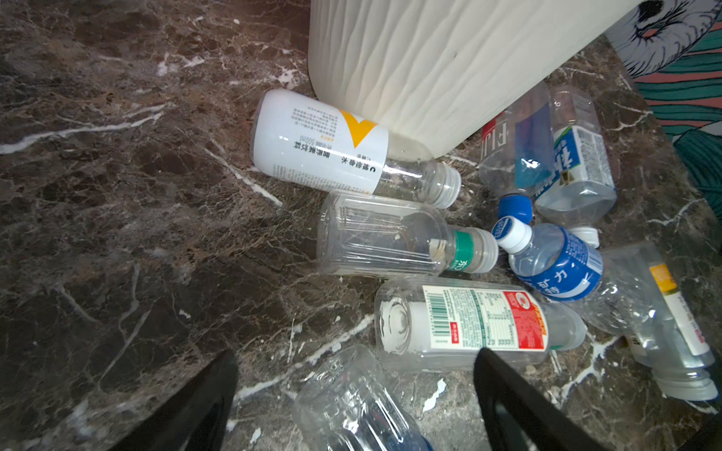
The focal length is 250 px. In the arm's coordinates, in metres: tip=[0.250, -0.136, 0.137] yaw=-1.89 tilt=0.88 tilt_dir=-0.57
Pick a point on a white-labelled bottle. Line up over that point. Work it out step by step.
White-labelled bottle: at (319, 147)
Where the gripper would land: (306, 342)
Offset right in the image: about -0.007 m (measured parallel to the ground, though from here the point appears right of the landing spot)
Offset up in the image: about 0.129 m
Image right, in the arm's axes = (cos(yaw), sin(yaw)) = (cos(-1.89), sin(-1.89)) = (-0.314, -0.949)
Image up, in the arm's axes = (-sin(yaw), cos(yaw)) = (0.949, -0.314)
Move = offset right * image right + offset up * image up = -0.007 * (-0.314, -0.949) + 0.129 * (0.949, -0.314) = (0.125, -0.034) m
Target = tip + move = (0.250, -0.136) + (0.125, -0.034) = (0.375, -0.170) m
Length of the move = sqrt(0.125^2 + (-0.034)^2) = 0.130 m
Lined up already (within 0.02 m)? 0.130 >= 0.02, so no
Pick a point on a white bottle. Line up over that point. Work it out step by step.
White bottle: at (440, 318)
Where the gripper would land: (306, 342)
Offset right in the image: about 0.078 m
Offset up in the image: about 0.016 m
Image right, in the arm's axes = (cos(yaw), sin(yaw)) = (cos(-1.89), sin(-1.89)) = (-0.314, -0.949)
Image up, in the arm's axes = (-sin(yaw), cos(yaw)) = (0.949, -0.314)
Move = offset right * image right + offset up * image up = 0.078 * (-0.314, -0.949) + 0.016 * (0.949, -0.314) = (-0.009, -0.079) m
Target = tip + move = (0.250, -0.136) + (-0.009, -0.079) = (0.241, -0.215) m
Length of the move = sqrt((-0.009)^2 + (-0.079)^2) = 0.080 m
Lined up already (within 0.02 m)? 0.080 >= 0.02, so no
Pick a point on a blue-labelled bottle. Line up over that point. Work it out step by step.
Blue-labelled bottle: at (555, 262)
Where the gripper would land: (306, 342)
Offset right in the image: about 0.219 m
Offset up in the image: about 0.062 m
Image right, in the arm's axes = (cos(yaw), sin(yaw)) = (cos(-1.89), sin(-1.89)) = (-0.314, -0.949)
Image up, in the arm's axes = (-sin(yaw), cos(yaw)) = (0.949, -0.314)
Move = offset right * image right + offset up * image up = 0.219 * (-0.314, -0.949) + 0.062 * (0.949, -0.314) = (-0.010, -0.227) m
Target = tip + move = (0.250, -0.136) + (-0.010, -0.227) = (0.240, -0.363) m
Length of the move = sqrt((-0.010)^2 + (-0.227)^2) = 0.227 m
Lined up already (within 0.02 m)? 0.227 >= 0.02, so no
